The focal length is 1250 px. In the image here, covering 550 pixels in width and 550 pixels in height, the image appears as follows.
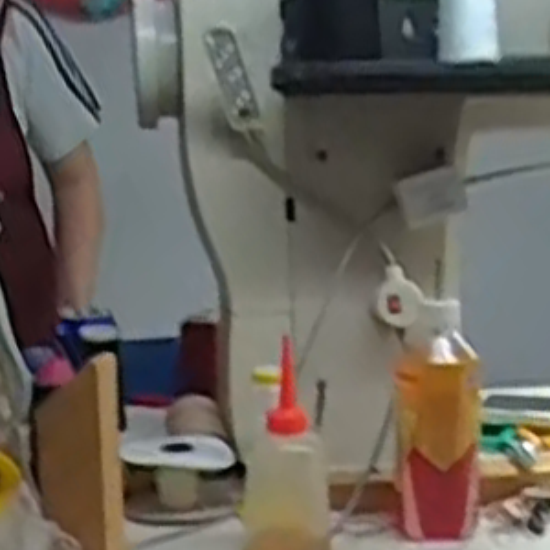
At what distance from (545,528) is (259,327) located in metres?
0.290

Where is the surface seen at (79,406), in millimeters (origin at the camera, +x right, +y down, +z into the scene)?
(-123, 83, 783)

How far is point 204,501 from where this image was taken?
1031 millimetres

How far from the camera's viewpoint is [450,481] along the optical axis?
93.4cm

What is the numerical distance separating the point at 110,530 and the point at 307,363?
289 mm

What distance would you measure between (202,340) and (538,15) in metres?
0.437

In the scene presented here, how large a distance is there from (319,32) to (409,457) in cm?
33.2

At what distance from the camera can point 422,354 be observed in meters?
0.936

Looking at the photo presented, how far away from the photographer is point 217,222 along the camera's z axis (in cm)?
105.4

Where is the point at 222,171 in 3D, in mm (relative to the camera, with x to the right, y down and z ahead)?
(-43, -84, 1041)

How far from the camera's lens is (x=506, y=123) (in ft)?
3.840

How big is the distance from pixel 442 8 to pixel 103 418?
1.414 ft

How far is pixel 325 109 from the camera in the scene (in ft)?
3.350

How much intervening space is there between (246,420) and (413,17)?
352 millimetres

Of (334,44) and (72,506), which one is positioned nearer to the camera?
(72,506)

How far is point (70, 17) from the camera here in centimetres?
248.5

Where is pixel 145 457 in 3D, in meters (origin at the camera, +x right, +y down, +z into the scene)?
(-0.106, 0.149, 1.009)

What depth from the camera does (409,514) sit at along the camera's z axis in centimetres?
95.0

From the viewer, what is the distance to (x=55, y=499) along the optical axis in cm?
79.2

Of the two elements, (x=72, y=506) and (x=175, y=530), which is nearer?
(x=72, y=506)
